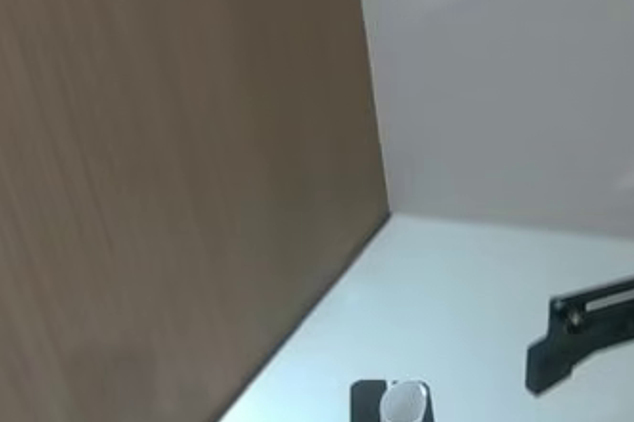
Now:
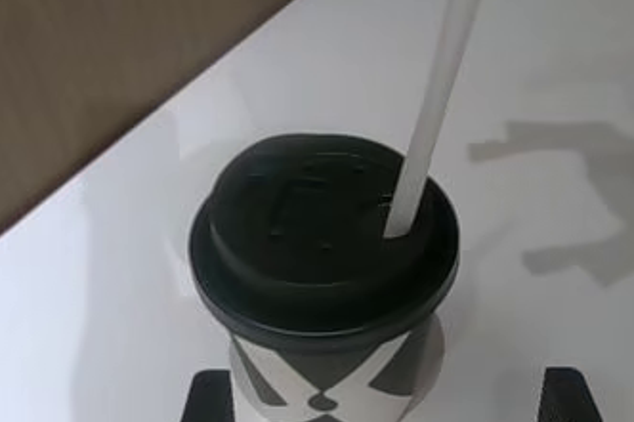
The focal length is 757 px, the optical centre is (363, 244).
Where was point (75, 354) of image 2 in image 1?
out of view
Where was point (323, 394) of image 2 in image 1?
out of view
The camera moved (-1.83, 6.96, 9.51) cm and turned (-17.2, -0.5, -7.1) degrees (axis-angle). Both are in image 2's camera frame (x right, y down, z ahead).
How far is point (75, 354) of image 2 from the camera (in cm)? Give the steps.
In image 1: out of view, so can't triangulate
Depth ≈ 34.3 cm
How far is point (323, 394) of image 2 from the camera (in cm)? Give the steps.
In image 1: out of view, so can't triangulate
Depth ≈ 25.4 cm
